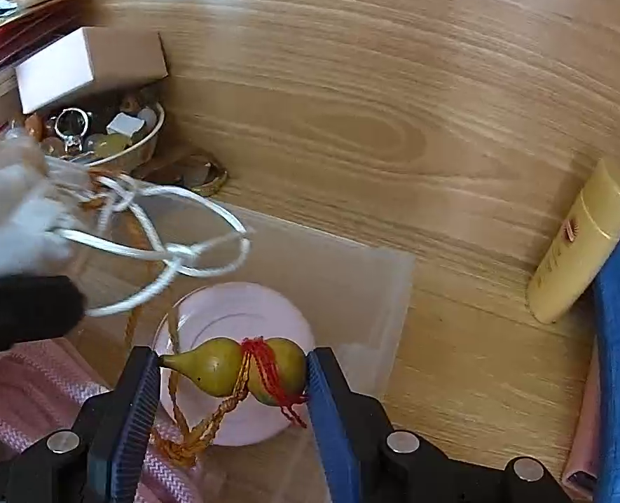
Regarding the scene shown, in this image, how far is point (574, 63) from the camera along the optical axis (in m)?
0.188

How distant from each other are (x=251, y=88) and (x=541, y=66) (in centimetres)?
17.8

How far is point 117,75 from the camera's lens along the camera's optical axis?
21.8 centimetres

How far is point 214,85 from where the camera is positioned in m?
0.265

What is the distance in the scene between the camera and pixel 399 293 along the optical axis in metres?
0.144

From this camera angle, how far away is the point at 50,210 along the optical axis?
0.099 meters

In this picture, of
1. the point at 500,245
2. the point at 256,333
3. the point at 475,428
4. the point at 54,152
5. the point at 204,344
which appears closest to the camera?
the point at 204,344

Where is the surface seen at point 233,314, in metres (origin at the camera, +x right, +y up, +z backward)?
(-0.026, -0.022, -0.148)

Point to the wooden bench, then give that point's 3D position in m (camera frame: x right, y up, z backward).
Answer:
(467, 371), at (0.087, -0.063, -0.216)

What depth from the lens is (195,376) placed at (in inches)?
4.33

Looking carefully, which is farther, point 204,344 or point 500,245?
point 500,245

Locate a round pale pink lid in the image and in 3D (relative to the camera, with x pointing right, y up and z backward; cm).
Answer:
(236,308), at (-2.5, -2.0, -14.9)

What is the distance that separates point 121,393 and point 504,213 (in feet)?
0.818

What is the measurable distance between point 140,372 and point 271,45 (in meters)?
0.210

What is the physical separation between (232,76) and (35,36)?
13.7 centimetres

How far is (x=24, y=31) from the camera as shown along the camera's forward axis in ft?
0.666

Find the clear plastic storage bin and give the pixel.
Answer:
[376, 294]

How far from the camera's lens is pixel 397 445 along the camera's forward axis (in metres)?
0.079

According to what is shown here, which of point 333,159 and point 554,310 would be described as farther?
point 333,159

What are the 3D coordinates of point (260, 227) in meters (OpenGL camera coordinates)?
(-0.019, 0.009, -0.165)
